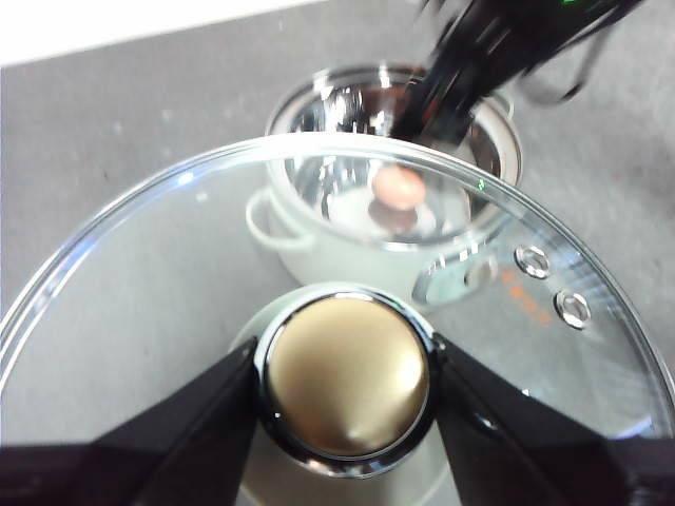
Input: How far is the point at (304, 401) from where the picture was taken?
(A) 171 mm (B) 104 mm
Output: (B)
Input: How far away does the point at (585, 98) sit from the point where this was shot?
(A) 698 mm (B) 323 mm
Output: (A)
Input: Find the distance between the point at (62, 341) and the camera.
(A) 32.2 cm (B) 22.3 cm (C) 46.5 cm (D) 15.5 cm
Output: (C)
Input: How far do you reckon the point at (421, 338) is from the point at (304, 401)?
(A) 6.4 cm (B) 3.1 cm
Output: (B)
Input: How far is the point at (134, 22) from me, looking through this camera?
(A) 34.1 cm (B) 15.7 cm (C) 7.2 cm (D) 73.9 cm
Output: (D)
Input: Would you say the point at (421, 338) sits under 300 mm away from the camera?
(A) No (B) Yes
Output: (B)
